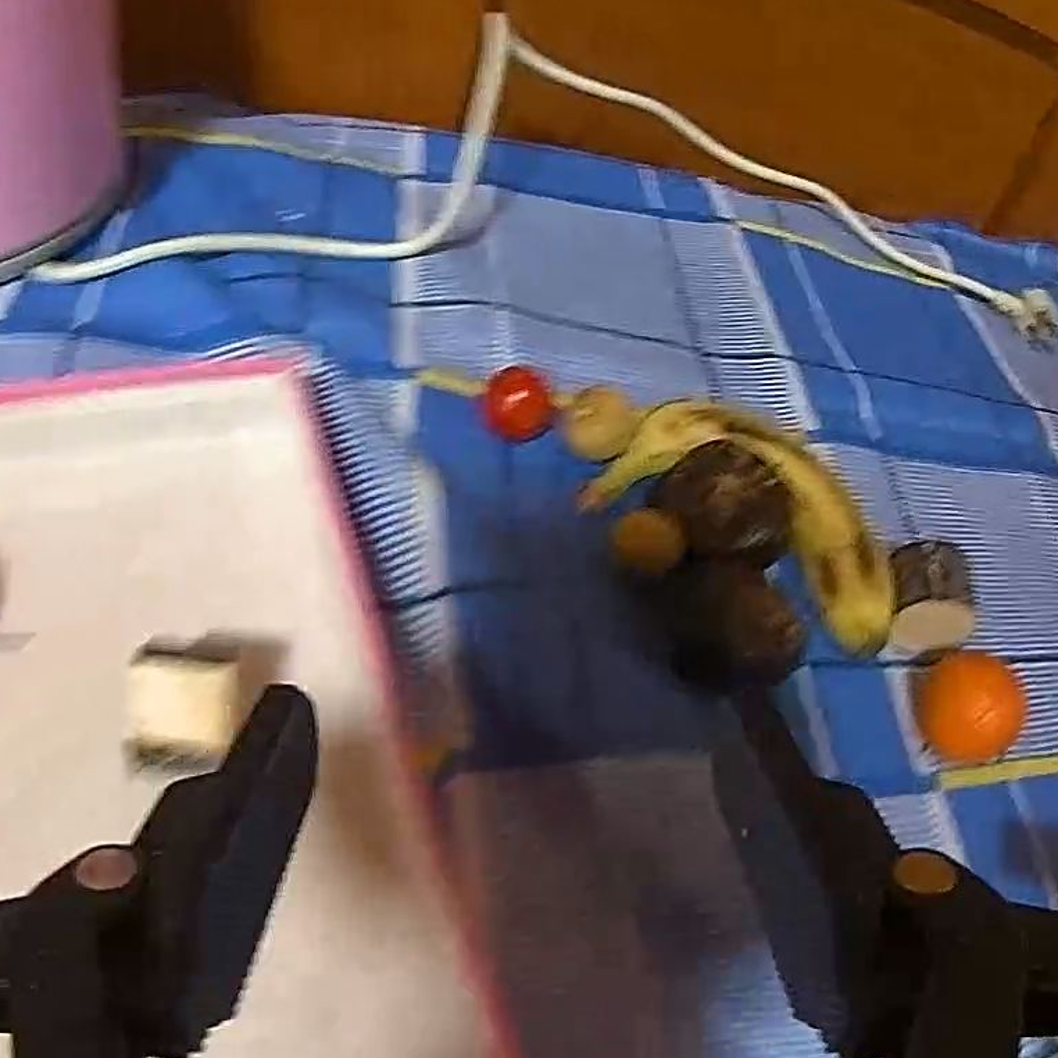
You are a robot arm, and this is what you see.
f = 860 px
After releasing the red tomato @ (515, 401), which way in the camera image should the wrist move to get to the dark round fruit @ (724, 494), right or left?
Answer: right
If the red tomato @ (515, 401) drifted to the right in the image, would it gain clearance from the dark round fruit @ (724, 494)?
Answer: no
